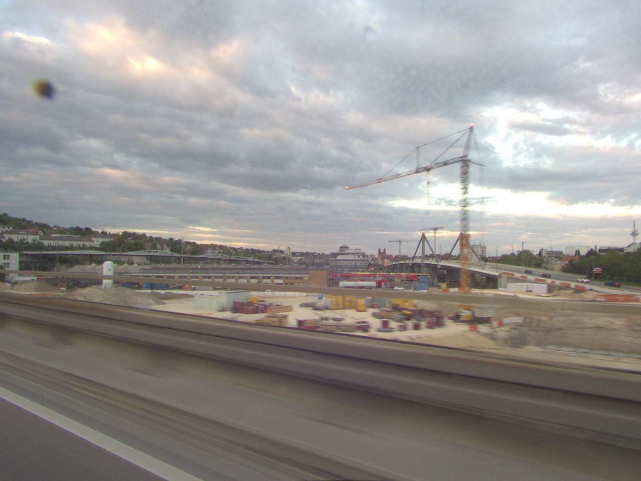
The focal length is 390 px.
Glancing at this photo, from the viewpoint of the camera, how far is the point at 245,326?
52.9 meters

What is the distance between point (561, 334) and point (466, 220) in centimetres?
2637

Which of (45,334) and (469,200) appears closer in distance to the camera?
(45,334)

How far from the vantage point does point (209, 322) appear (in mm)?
51174

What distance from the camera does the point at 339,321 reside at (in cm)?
5579

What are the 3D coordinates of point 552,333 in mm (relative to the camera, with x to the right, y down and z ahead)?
(43067, 16534, 70387)

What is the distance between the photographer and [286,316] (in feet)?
179

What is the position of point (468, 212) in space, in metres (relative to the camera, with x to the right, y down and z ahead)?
(28.15, -5.12, 72.97)

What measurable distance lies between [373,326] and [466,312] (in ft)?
85.8

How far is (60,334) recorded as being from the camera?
19.3 feet

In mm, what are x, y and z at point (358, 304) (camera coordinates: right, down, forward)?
(6703, 10555, 67315)

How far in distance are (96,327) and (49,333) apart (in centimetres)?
189

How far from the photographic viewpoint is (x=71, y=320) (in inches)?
218

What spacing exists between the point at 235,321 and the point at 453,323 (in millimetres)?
34554

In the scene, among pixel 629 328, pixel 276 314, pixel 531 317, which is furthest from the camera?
pixel 531 317

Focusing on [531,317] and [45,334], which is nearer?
[45,334]

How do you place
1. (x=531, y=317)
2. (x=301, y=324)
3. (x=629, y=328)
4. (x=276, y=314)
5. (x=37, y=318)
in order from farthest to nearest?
(x=531, y=317), (x=629, y=328), (x=276, y=314), (x=301, y=324), (x=37, y=318)

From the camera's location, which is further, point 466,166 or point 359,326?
point 466,166

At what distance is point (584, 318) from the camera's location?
2756 inches

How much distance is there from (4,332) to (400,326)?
46.5m

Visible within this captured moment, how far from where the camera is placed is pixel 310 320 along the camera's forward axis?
49.9 meters

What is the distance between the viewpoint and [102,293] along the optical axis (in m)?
80.4

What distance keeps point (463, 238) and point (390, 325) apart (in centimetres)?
2889
